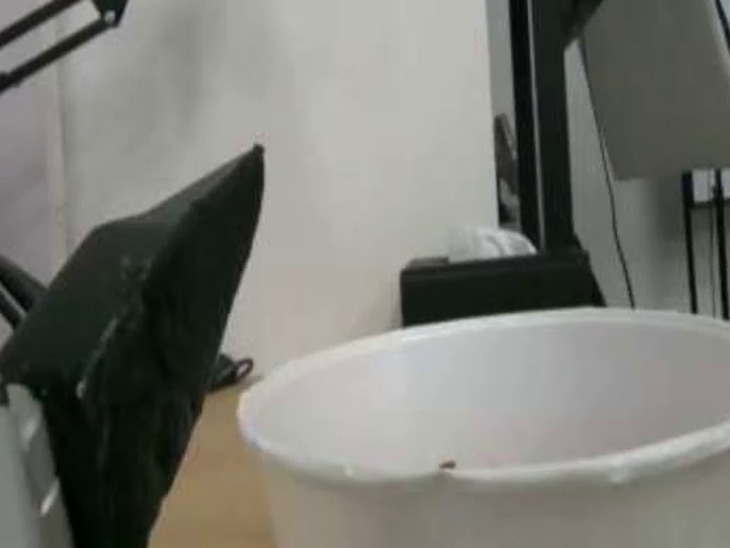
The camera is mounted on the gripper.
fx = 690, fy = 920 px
the bowl located at (514,472)/the surface at (45,108) farther from lens = The surface at (45,108).
the surface at (225,451)/the surface at (582,524) farther from lens = The surface at (225,451).
the surface at (520,379)/the surface at (194,45) farther from lens = The surface at (194,45).
the surface at (555,321)/the surface at (716,85) farther from lens = The surface at (716,85).
estimated 3D distance, the surface at (225,451) to the bowl located at (514,472) = 0.45 meters.
